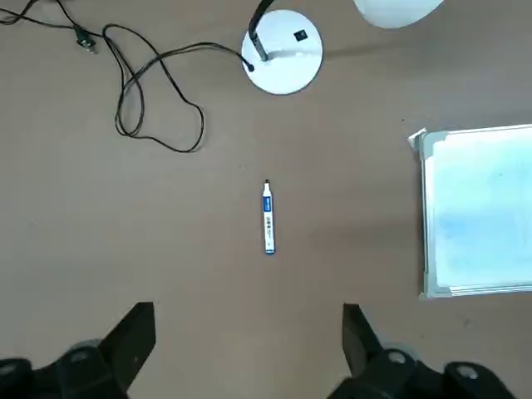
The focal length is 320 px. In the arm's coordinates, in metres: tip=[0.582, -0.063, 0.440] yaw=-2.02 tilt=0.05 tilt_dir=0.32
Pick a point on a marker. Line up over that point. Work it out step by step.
Marker: pixel (267, 194)
Spot straight below the gripper: (275, 210)
Gap right in the picture ≈ -0.016 m
Gap up in the picture ≈ 0.029 m
Picture right, in the arm's axes = (cos(yaw), sin(yaw)) = (cos(-2.02), sin(-2.02)) = (-0.434, -0.901)
Picture up, in the arm's axes = (-sin(yaw), cos(yaw)) = (0.901, -0.434)
Move = gap right · picture right + gap up · picture up = -0.016 · (-0.434, -0.901) + 0.029 · (0.901, -0.434) = (0.033, 0.002) m
Target = tip + move = (0.582, -0.063) + (0.033, 0.002) = (0.615, -0.061) m
Distance to move = √(0.033² + 0.002²) = 0.033 m
Lined up before moving (within 0.02 m)? 0.033 ≥ 0.02, so no
